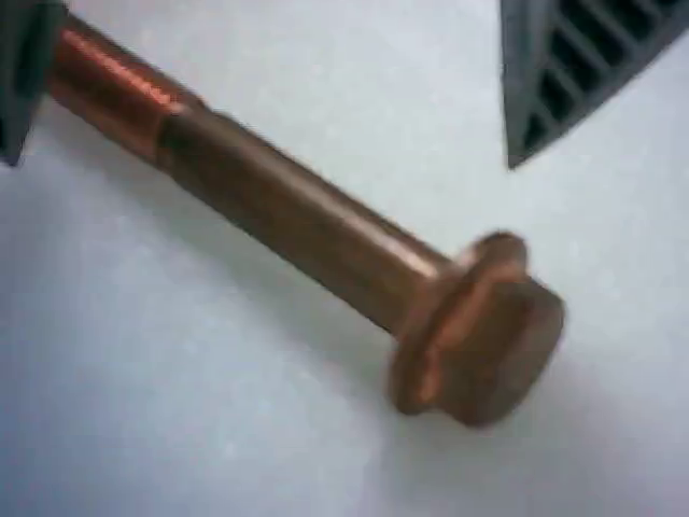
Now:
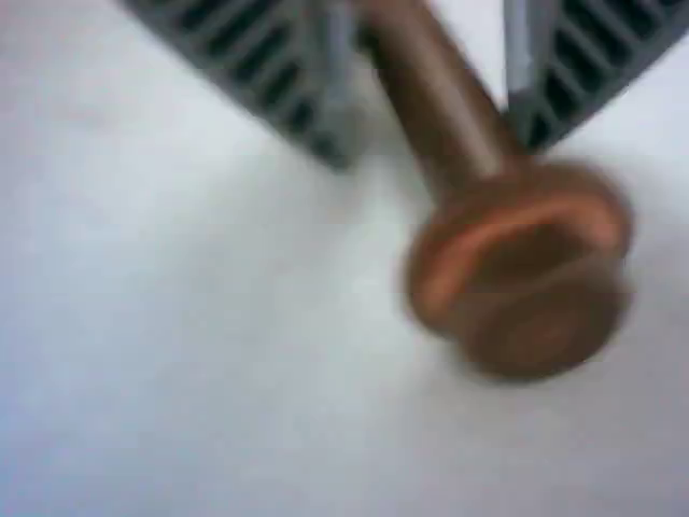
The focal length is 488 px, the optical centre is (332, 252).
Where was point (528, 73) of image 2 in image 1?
moved
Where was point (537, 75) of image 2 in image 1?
moved
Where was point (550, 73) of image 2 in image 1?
on the gripper
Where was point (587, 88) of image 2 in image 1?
on the gripper
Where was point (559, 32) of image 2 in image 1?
on the gripper
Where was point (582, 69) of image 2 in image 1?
on the gripper
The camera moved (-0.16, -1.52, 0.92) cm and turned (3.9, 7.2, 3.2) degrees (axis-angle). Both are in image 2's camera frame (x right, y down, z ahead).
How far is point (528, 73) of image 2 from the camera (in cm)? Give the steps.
In image 1: it moved, so can't triangulate
Depth by eye ≈ 8.5 cm
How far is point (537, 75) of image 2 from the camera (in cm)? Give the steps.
In image 1: it moved, so can't triangulate
Depth by eye ≈ 8.4 cm
